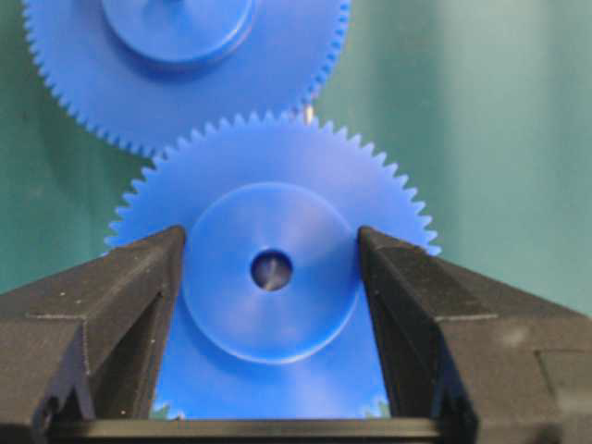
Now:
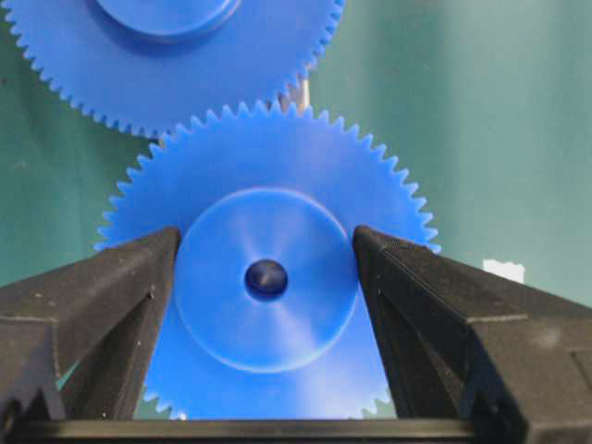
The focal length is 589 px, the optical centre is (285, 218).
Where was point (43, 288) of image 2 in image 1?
on the gripper
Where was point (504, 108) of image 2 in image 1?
[506, 94]
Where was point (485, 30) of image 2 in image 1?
[487, 17]
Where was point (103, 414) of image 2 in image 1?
on the gripper
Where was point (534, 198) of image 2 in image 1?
[537, 182]
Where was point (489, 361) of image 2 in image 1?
on the gripper
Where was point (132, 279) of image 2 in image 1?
on the gripper
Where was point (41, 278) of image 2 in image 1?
on the gripper
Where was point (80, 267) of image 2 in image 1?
on the gripper
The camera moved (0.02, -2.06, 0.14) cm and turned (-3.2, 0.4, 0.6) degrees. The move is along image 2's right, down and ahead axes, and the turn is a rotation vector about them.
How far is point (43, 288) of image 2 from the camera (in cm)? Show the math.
Match in image 1: it moves with the camera, so can't triangulate
Depth ≈ 11.0 cm
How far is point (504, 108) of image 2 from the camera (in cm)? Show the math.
Match in image 1: (506, 94)
Lens distortion: small
With the camera's turn undone = (506, 94) rotated by (3.2, -0.4, -0.6) degrees = (503, 57)
Parallax in y = 57 - 108 = -51 px
Pixels from centre = 57 - 218 = -161 px
Depth = (focal length * move down - pixels from centre * move ahead) / parallax = (589 * (-2.06) - (-161) * 0.14) / (-51) = (-1213.34 - (-22.54)) / (-51) = -1190.8 / (-51) = 23.3 cm
